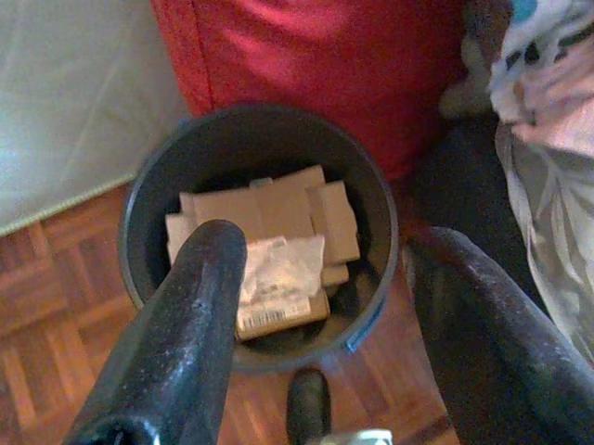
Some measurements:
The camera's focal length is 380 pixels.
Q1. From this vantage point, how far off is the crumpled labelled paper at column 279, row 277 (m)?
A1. 0.516

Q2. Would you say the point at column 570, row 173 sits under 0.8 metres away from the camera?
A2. Yes

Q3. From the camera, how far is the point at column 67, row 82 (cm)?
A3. 46.3

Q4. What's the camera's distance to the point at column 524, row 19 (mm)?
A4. 312

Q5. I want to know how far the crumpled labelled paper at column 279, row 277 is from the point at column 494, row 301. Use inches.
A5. 18.0

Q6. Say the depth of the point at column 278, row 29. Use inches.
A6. 13.7

